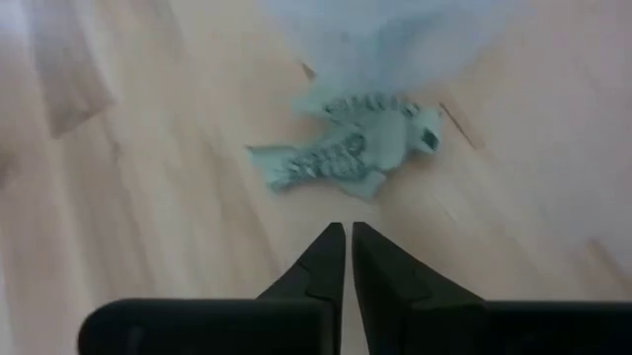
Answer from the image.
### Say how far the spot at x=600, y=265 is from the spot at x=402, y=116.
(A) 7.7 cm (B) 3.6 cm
A

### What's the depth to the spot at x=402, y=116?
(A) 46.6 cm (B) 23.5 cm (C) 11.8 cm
C

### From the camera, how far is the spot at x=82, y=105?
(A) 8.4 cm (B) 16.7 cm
B

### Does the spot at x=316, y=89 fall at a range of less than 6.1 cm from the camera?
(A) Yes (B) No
B

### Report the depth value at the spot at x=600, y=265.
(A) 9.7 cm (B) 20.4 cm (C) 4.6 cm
A

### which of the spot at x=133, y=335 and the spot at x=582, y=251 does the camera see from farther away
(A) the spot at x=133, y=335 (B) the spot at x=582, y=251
B

